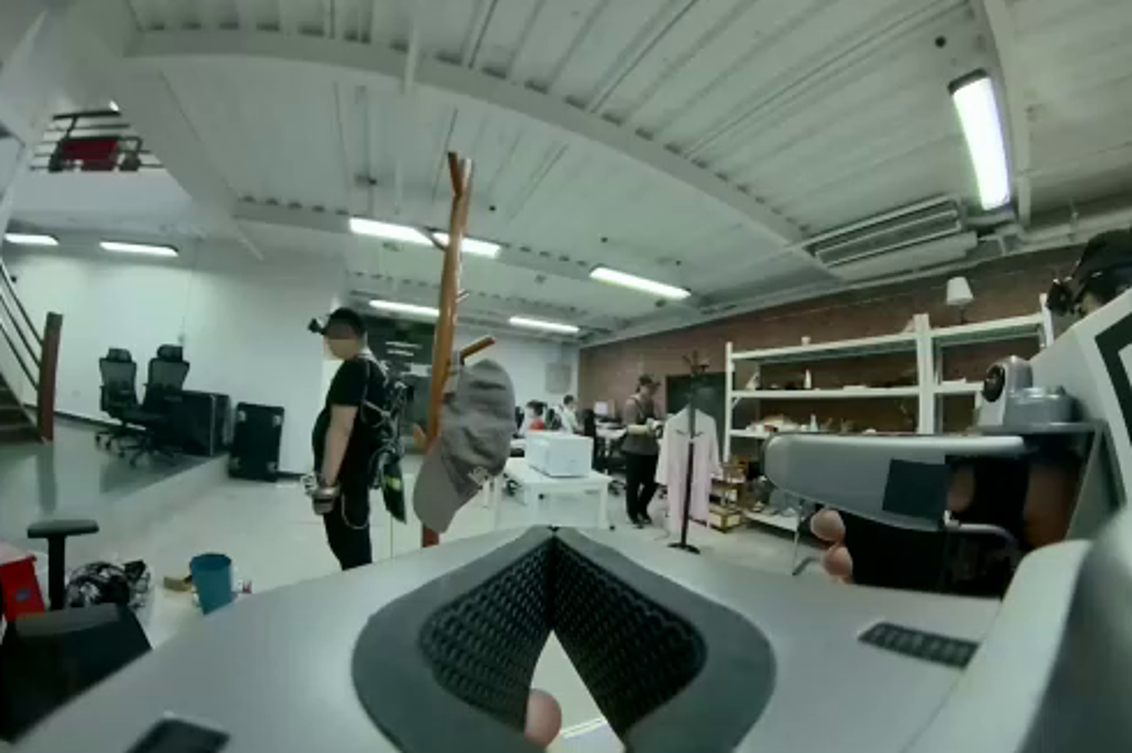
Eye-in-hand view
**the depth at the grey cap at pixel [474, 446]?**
50.7 centimeters.

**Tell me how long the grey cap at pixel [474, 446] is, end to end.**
28.3 centimeters.

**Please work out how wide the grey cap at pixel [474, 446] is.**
10.7 centimeters.

